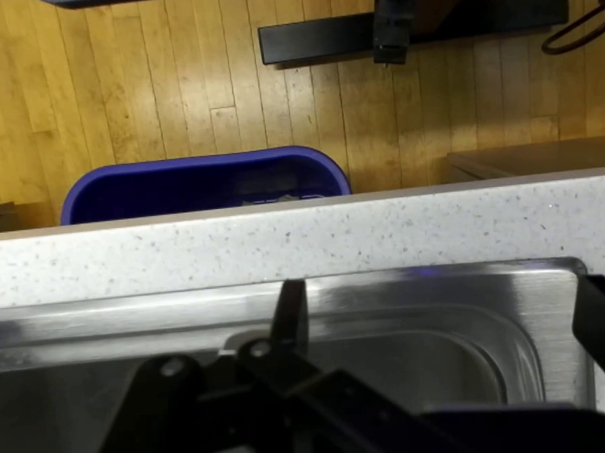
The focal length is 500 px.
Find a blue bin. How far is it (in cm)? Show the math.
Position in the image: (206, 163)
Edges: (66, 198), (340, 168)
Apparent size = sqrt((340 - 66)^2 + (198 - 168)^2) = 276 px
True size ≈ 36.0 cm
Depth = focal length * true size / apparent size = 500 * 36.0 / 276 = 65.2 cm
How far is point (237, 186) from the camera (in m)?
0.710
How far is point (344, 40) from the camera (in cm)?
101.0
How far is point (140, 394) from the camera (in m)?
0.097
